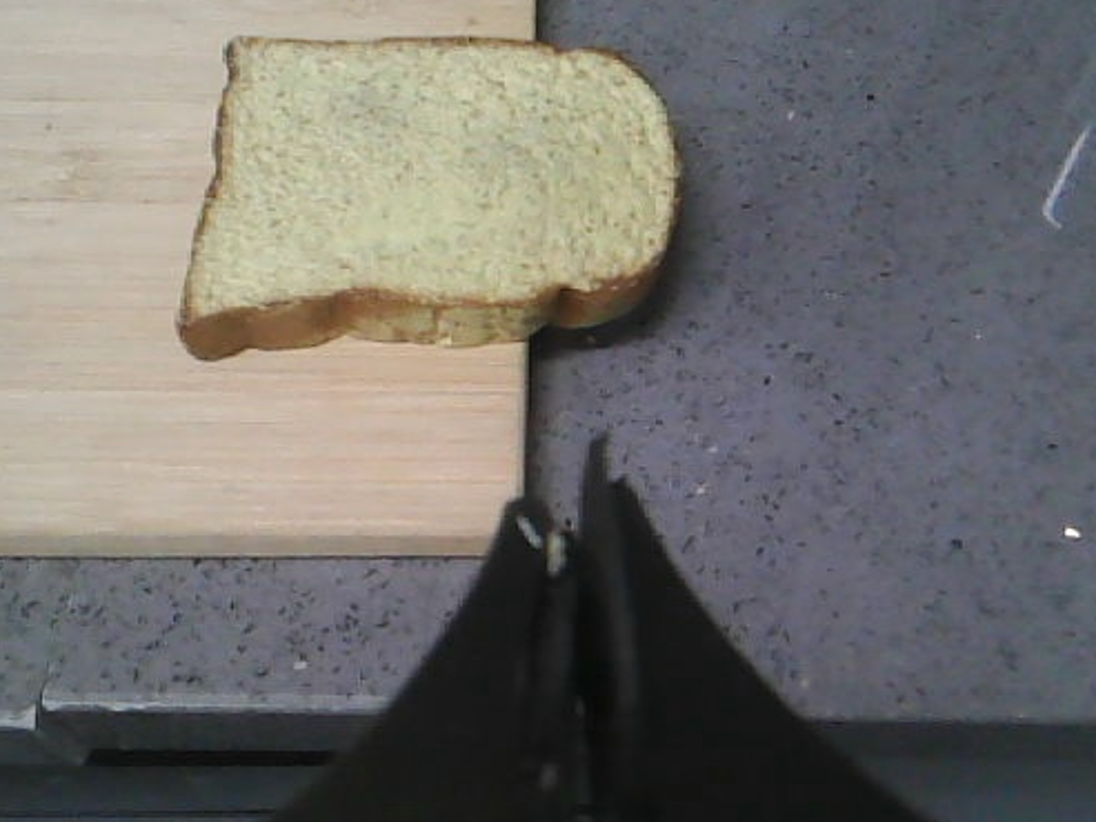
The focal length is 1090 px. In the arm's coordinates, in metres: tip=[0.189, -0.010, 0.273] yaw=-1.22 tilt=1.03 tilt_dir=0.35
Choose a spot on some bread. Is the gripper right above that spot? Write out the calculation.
Bread: pixel (430, 196)
Going straight down, the gripper lands: below the picture
Gap right in the picture ≈ -0.042 m
Gap up in the picture ≈ 0.172 m
Picture right, in the arm's axes = (cos(yaw), sin(yaw)) = (cos(-1.22), sin(-1.22)) = (0.344, -0.939)
Picture up, in the arm's axes = (-sin(yaw), cos(yaw)) = (0.939, 0.344)
Move = gap right × picture right + gap up × picture up = -0.042 × (0.344, -0.939) + 0.172 × (0.939, 0.344) = (0.147, 0.099) m
New position = tip + move = (0.189, -0.010) + (0.147, 0.099) = (0.336, 0.089) m
Distance to move = √(0.147² + 0.099²) = 0.177 m
Lined up (within 0.02 m)? 0.177 ≥ 0.02, so no
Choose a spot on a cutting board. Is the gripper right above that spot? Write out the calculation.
Cutting board: pixel (116, 238)
Going straight down, the gripper lands: below the picture
Gap right in the picture ≈ -0.136 m
Gap up in the picture ≈ 0.169 m
Picture right, in the arm's axes = (cos(yaw), sin(yaw)) = (cos(-1.22), sin(-1.22)) = (0.344, -0.939)
Picture up, in the arm's axes = (-sin(yaw), cos(yaw)) = (0.939, 0.344)
Move = gap right × picture right + gap up × picture up = -0.136 × (0.344, -0.939) + 0.169 × (0.939, 0.344) = (0.112, 0.186) m
New position = tip + move = (0.189, -0.010) + (0.112, 0.186) = (0.301, 0.176) m
Distance to move = √(0.112² + 0.186²) = 0.217 m
Lined up (within 0.02 m)? 0.217 ≥ 0.02, so no
